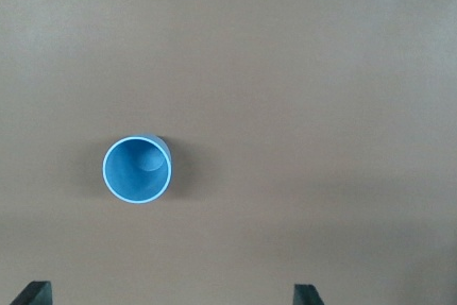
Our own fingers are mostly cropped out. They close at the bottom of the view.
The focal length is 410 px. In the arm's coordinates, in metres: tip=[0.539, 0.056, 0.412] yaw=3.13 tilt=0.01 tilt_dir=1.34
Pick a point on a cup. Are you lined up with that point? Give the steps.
Cup: at (138, 162)
Where the gripper would land: (193, 150)
Offset right in the picture ≈ -0.077 m
Offset up in the picture ≈ -0.015 m
Picture right, in the arm's axes = (cos(yaw), sin(yaw)) = (cos(3.13), sin(3.13)) = (-1.000, 0.012)
Picture up, in the arm's axes = (-sin(yaw), cos(yaw)) = (-0.012, -1.000)
Move = offset right × picture right + offset up × picture up = -0.077 × (-1.000, 0.012) + (-0.015) × (-0.012, -1.000) = (0.077, 0.014) m
New position = tip + move = (0.539, 0.056) + (0.077, 0.014) = (0.616, 0.070) m
Distance to move = √(0.077² + 0.014²) = 0.078 m
Lined up (within 0.02 m)? 0.078 ≥ 0.02, so no
